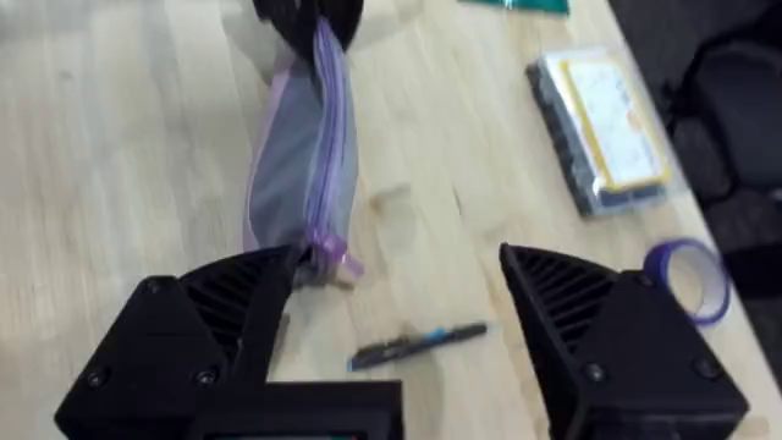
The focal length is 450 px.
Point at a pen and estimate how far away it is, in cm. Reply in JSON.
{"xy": [416, 346], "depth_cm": 38.6}
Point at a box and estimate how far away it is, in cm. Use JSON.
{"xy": [598, 122], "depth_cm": 48.5}
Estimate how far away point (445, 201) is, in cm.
44.2
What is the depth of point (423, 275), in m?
0.41
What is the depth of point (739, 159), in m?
1.31
